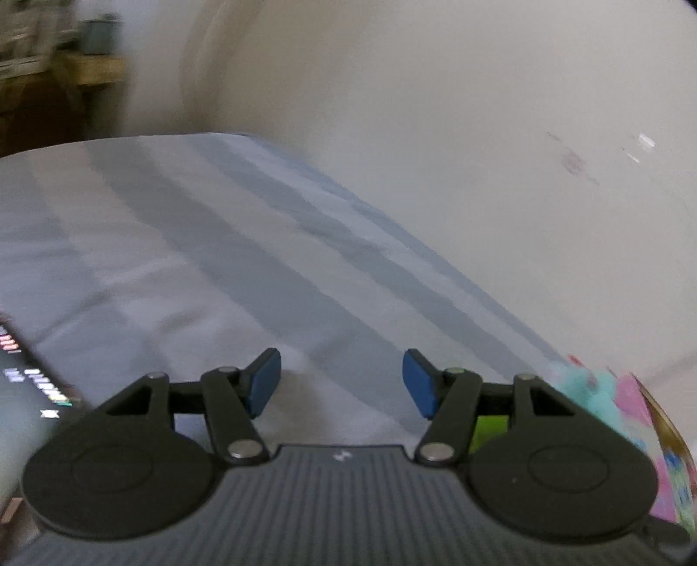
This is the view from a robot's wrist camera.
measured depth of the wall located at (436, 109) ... 34 centimetres
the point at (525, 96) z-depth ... 29 centimetres
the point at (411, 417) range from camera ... 18 centimetres
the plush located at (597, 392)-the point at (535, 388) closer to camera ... The point at (535, 388)
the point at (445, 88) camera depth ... 32 centimetres
